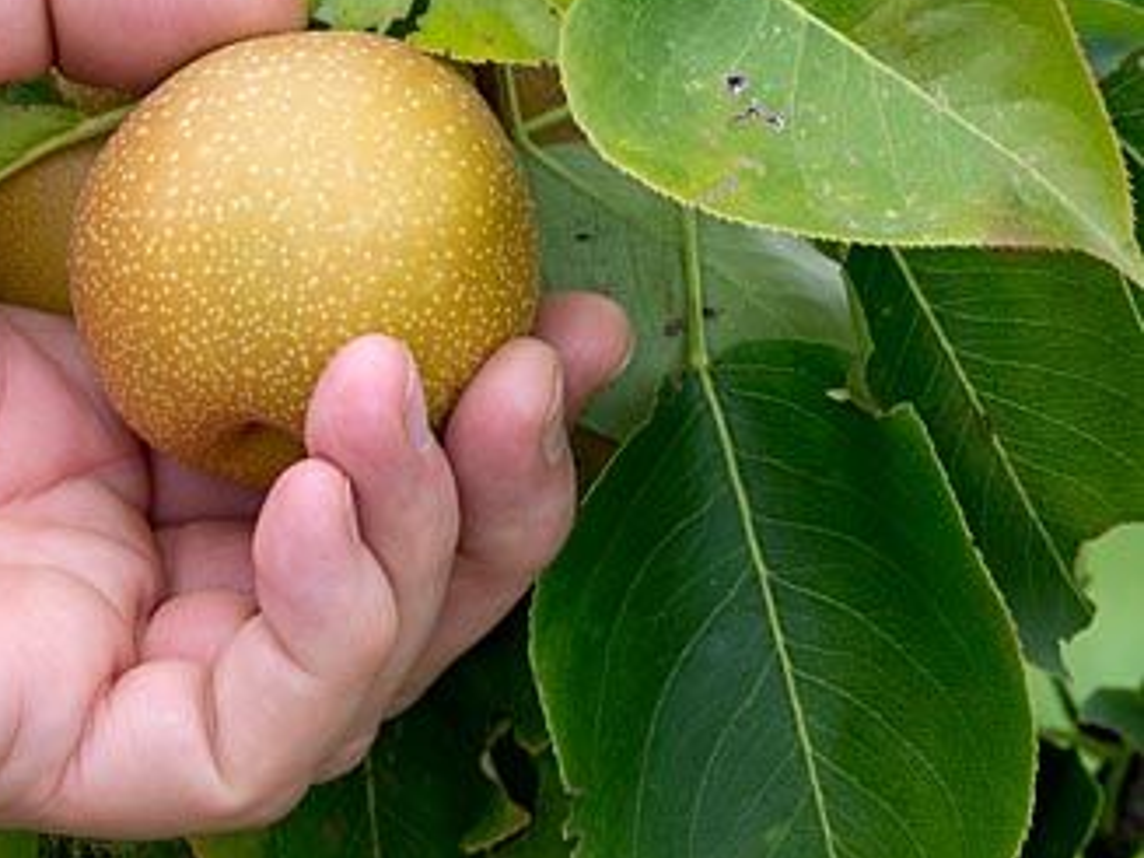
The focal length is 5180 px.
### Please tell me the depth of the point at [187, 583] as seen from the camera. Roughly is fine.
approximately 77 centimeters

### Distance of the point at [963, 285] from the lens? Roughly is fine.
approximately 73 centimeters

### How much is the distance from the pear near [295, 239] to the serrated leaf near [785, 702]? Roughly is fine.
approximately 10 centimeters

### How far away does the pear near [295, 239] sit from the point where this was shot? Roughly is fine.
approximately 69 centimeters

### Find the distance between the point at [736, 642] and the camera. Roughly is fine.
approximately 73 centimeters

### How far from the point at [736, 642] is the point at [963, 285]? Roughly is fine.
approximately 6 centimeters

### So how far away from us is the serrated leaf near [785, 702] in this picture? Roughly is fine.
approximately 72 centimeters

